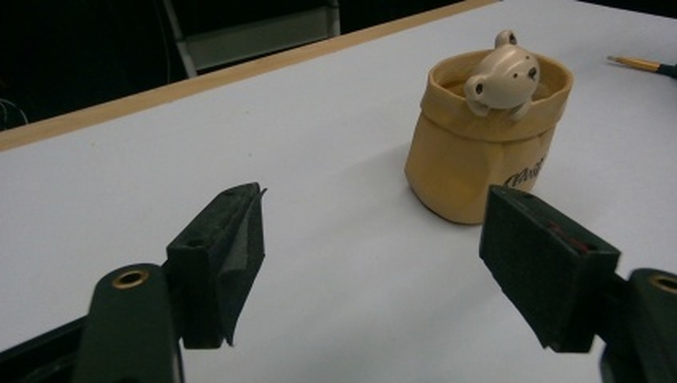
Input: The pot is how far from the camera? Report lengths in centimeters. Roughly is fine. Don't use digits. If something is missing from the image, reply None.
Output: Seventeen centimetres
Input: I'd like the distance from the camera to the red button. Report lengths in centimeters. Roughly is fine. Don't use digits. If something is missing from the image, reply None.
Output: None
